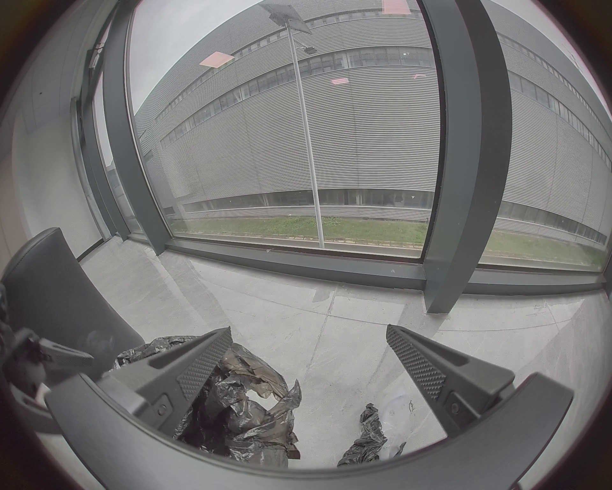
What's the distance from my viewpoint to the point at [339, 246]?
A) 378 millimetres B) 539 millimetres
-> B) 539 millimetres
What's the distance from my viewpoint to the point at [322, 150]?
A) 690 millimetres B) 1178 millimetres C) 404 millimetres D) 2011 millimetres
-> C) 404 millimetres
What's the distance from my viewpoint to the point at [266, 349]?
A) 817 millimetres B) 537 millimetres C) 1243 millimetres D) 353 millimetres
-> D) 353 millimetres
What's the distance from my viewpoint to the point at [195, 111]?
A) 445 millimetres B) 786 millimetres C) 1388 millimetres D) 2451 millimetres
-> A) 445 millimetres
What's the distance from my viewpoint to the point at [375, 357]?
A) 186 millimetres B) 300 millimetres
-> B) 300 millimetres
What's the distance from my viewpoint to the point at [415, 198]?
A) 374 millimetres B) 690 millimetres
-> A) 374 millimetres
